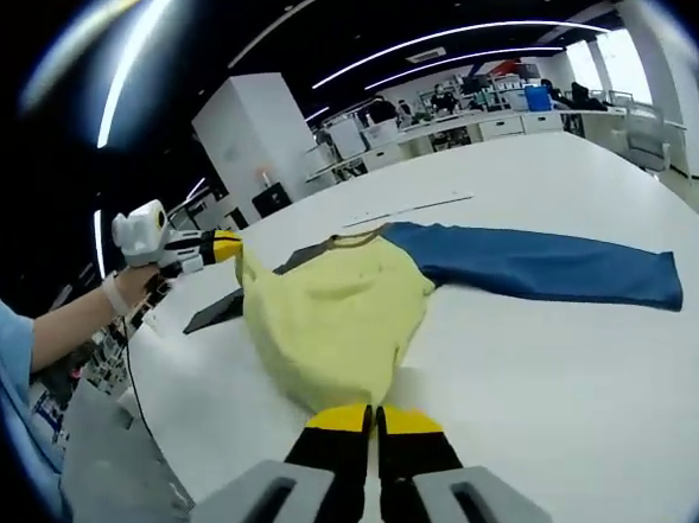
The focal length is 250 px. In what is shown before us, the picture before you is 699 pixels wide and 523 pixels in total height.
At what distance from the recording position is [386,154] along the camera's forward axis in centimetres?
221.5

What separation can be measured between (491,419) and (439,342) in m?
0.084

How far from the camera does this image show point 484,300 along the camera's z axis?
208 millimetres

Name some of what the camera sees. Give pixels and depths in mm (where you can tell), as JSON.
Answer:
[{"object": "dark template", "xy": [215, 314], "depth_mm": 516}, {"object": "blue sleeve", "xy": [535, 265], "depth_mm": 200}, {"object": "yellow garment", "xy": [326, 320]}]

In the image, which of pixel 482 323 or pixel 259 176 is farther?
pixel 259 176

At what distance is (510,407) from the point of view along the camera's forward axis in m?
0.117

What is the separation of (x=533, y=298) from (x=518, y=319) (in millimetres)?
31

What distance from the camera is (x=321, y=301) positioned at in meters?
0.285

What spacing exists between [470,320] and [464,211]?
241 mm

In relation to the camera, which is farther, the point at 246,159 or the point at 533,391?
the point at 246,159

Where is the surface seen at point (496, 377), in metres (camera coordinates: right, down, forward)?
(0.104, 0.081, 0.141)

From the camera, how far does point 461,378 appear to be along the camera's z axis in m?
0.156

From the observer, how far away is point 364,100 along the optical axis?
539.9 cm

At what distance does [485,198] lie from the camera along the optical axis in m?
0.384

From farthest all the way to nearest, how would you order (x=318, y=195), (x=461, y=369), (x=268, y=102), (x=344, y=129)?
(x=268, y=102) > (x=344, y=129) > (x=318, y=195) > (x=461, y=369)

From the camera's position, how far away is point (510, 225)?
0.934 ft

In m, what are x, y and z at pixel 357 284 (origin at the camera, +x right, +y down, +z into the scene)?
(0.010, 0.028, 0.310)

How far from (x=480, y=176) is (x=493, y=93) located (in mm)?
5474
